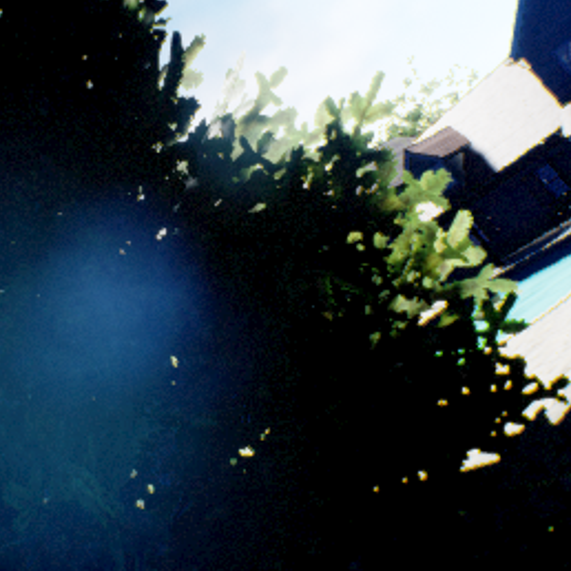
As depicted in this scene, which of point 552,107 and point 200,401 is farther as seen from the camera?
point 552,107

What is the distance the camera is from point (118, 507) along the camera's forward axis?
9.34 ft

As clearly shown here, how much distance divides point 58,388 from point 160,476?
1331 millimetres

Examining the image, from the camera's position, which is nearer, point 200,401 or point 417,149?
point 200,401

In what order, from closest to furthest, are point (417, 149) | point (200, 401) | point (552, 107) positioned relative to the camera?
1. point (200, 401)
2. point (552, 107)
3. point (417, 149)

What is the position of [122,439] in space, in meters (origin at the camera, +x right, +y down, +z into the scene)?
(-0.81, 0.72, 3.42)

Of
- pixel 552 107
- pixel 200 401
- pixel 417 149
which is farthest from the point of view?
pixel 417 149

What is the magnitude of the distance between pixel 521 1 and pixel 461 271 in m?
13.7

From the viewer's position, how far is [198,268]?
379 cm

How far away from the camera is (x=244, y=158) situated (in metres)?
4.60

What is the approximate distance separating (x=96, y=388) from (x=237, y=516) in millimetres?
1113

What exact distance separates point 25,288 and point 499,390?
2489mm

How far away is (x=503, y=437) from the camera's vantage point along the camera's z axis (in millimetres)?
4039

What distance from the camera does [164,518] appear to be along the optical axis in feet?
11.0

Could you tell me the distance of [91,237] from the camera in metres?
3.52

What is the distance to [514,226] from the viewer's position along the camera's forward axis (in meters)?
34.7

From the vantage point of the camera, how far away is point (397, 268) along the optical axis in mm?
5045

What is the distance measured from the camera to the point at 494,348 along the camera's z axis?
155 inches

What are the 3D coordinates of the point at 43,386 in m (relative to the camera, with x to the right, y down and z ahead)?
(-1.33, 0.53, 3.76)

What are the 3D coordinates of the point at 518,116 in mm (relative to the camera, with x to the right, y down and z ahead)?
(10460, -7983, 33752)

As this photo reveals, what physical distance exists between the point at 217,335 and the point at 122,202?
1.11 m

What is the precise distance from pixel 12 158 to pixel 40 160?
43.0 inches
